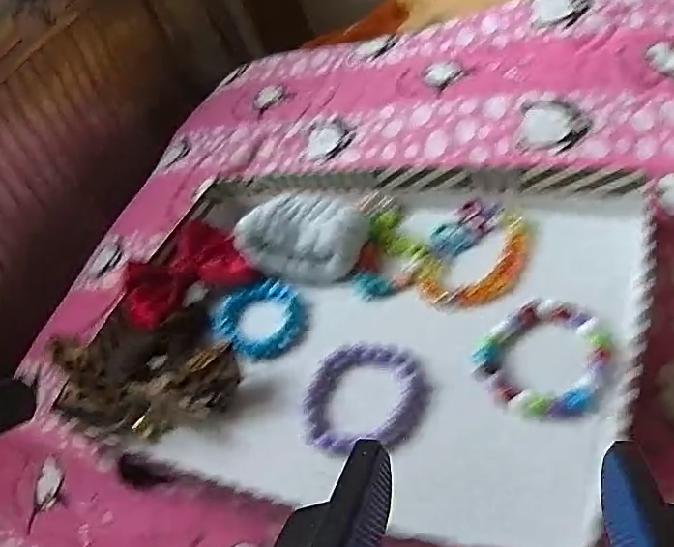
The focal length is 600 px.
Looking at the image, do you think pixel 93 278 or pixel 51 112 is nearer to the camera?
pixel 93 278

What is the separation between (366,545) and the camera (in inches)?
3.74

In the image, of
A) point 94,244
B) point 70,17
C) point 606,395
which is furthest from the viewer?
point 94,244

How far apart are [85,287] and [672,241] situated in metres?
0.464

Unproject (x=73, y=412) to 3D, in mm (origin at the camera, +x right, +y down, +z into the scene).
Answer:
(-172, 83, 347)

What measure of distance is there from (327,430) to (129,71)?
0.603 meters

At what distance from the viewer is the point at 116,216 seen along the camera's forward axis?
2.414 feet

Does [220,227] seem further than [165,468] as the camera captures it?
Yes

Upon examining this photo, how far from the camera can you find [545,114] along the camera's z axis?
0.401 m

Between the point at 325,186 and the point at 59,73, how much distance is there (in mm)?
426

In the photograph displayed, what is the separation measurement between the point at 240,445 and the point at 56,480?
16.1 cm

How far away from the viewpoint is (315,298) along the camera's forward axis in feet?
1.244

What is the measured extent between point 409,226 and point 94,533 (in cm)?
28.5

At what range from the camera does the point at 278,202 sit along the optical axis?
39.9 cm

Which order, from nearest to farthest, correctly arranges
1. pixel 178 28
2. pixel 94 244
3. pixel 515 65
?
1. pixel 515 65
2. pixel 94 244
3. pixel 178 28

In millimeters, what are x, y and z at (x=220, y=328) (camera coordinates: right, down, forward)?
(-77, 35, 386)

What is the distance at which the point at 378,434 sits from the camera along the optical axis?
28.5 centimetres

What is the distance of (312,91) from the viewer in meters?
0.573

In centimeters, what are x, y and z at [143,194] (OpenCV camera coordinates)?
(-19.5, -7.8, 56.9)

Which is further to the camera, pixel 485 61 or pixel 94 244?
pixel 94 244

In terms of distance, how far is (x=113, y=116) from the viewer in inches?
28.01

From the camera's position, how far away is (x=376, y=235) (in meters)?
0.390

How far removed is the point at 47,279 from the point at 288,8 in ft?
1.810
